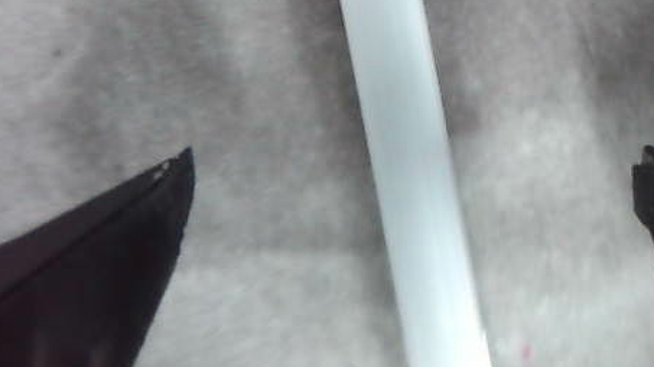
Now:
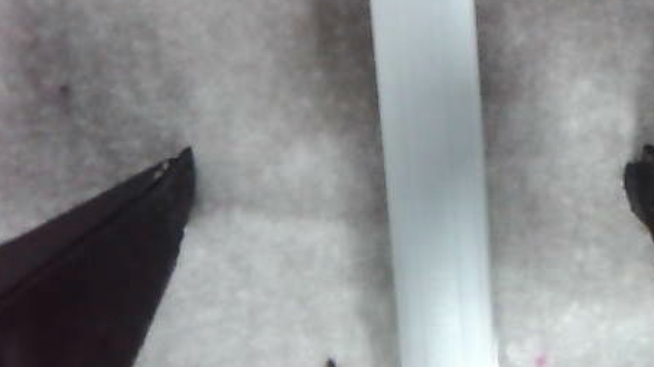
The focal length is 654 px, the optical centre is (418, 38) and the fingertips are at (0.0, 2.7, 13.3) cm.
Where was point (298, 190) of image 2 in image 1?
[312, 228]
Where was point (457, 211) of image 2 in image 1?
[437, 224]
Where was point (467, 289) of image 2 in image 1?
[454, 288]
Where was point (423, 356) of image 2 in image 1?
[426, 352]
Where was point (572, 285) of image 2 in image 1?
[542, 283]
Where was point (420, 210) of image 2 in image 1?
[407, 220]
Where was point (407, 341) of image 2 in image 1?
[411, 341]
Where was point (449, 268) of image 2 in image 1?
[437, 270]
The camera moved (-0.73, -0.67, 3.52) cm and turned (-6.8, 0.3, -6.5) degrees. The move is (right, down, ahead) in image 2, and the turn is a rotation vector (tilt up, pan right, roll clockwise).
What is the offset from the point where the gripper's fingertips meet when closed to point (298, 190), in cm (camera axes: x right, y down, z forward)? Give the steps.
Same point in image 1: (312, 228)
Lens distortion: small
With the camera's turn undone = (312, 228) rotated by (6.8, -0.3, 6.5) degrees = (295, 134)
Parallax in y = 134 - 190 = -56 px
Pixels from centre = 134 - 38 = 96 px
Depth = (focal length * move down - pixels from centre * move ahead) / parallax = (654 * (-0.67) - 96 * 3.52) / (-56) = (-438.18 - 337.92) / (-56) = -776.1 / (-56) = 13.9 cm
Right of the camera = (x - centre x) * depth / focal length = (298 - 418) * 13.9 / 654 = -2.6 cm
Down from the camera = (y - centre y) * depth / focal length = (190 - 38) * 13.9 / 654 = 3.2 cm
From the fingertips = (right, down, depth) - fingertips = (-2.6, 3.2, 13.9) - (0.0, 2.7, 13.3) = (-2.6, 0.5, 0.6) cm
Would the fingertips close on that exact spot? maybe
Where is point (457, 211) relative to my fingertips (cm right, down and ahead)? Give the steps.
Same point in image 1: (437, 224)
Lens distortion: small
With the camera's turn undone = (437, 224) rotated by (6.8, -0.3, 6.5) degrees = (417, 143)
Parallax in y = 143 - 211 = -68 px
Pixels from centre = 143 - 38 = 105 px
Depth = (focal length * move down - pixels from centre * move ahead) / parallax = (654 * (-0.67) - 105 * 3.52) / (-68) = (-438.18 - 369.6) / (-68) = -807.78 / (-68) = 11.9 cm
Right of the camera = (x - centre x) * depth / focal length = (457 - 418) * 11.9 / 654 = 0.7 cm
Down from the camera = (y - centre y) * depth / focal length = (211 - 38) * 11.9 / 654 = 3.1 cm
From the fingertips = (right, down, depth) - fingertips = (0.7, 3.1, 11.9) - (0.0, 2.7, 13.3) = (0.7, 0.4, -1.4) cm
Would the fingertips close on that exact spot? yes
